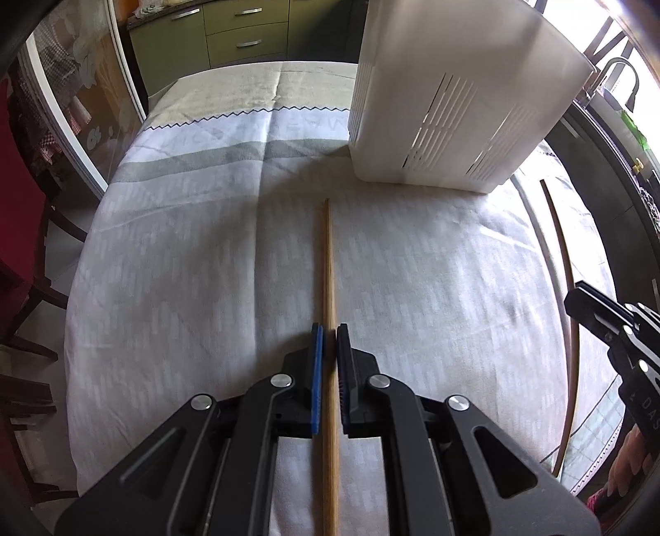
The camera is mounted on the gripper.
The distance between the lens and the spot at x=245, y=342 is 0.124 meters.
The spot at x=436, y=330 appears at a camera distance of 0.136 meters.
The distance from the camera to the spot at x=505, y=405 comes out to 0.120 meters.
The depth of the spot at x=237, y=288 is 0.134 meters.
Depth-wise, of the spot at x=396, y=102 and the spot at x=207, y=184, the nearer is the spot at x=396, y=102.
